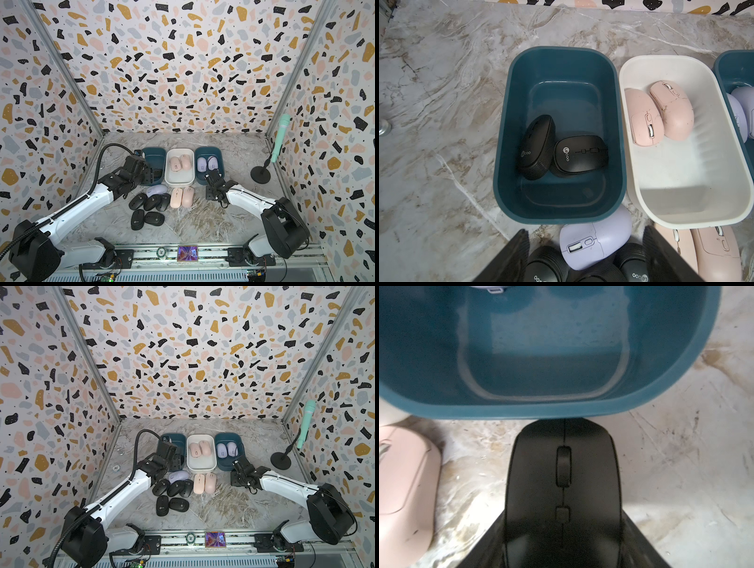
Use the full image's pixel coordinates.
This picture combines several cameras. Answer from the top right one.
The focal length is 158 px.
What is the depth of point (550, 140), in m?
0.23
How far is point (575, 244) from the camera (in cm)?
20.7
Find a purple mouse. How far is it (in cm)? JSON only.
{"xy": [607, 231], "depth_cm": 20.8}
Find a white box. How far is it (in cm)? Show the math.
Pixel: (725, 195)
Edges: (681, 55), (693, 228)
Size in the image = sqrt((693 - 681)^2 + (228 - 55)^2) = 173 px
Actual size: about 24.6 cm
Distance from the camera = focal length * actual size / size in the image = 158 * 24.6 / 173 = 22.5 cm
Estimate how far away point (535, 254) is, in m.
0.21
